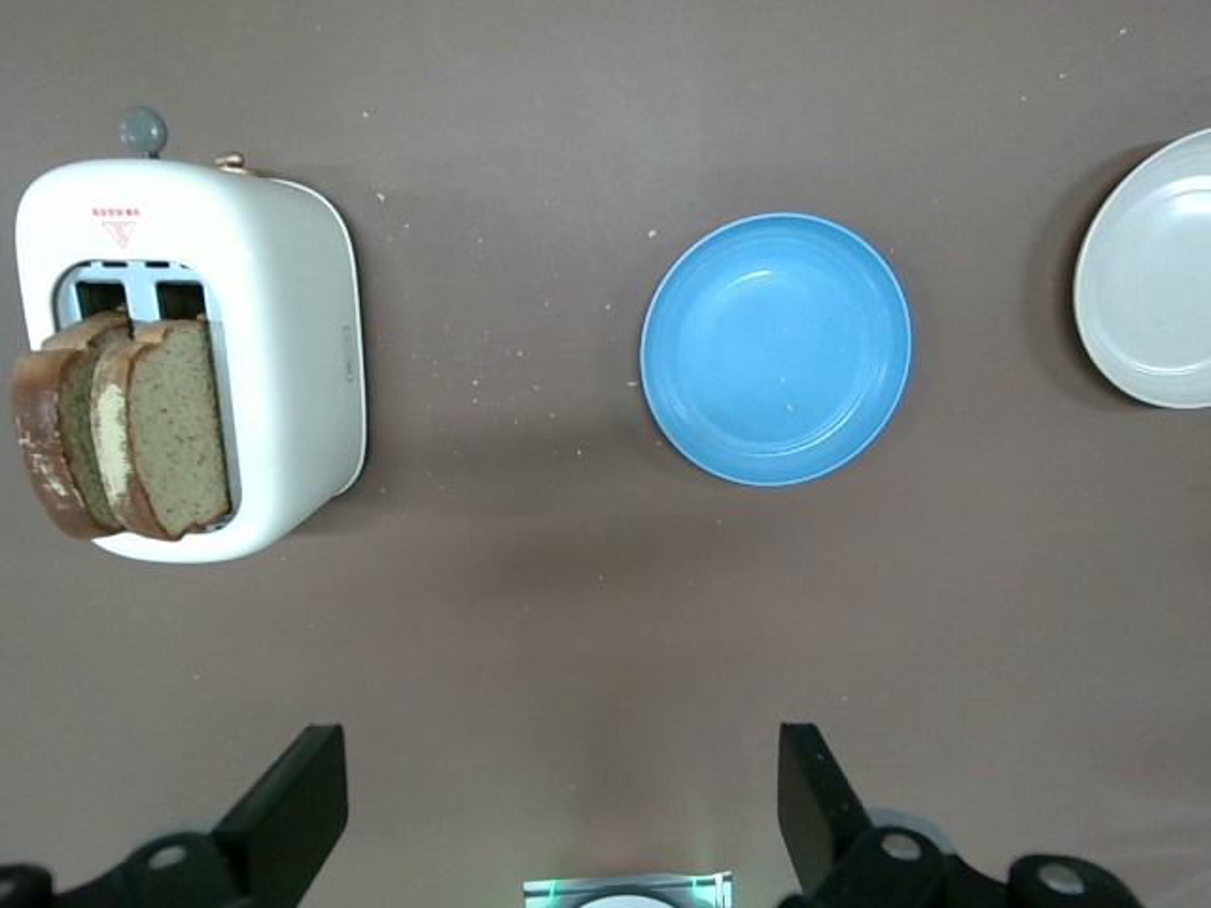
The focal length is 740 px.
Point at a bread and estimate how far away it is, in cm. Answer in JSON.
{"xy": [52, 377], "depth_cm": 33.4}
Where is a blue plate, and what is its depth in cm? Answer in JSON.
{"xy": [776, 350], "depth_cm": 55.1}
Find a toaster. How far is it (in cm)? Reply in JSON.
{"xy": [229, 244], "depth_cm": 37.9}
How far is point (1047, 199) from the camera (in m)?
0.532
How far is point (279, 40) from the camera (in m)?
0.494
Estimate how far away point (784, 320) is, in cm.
54.5
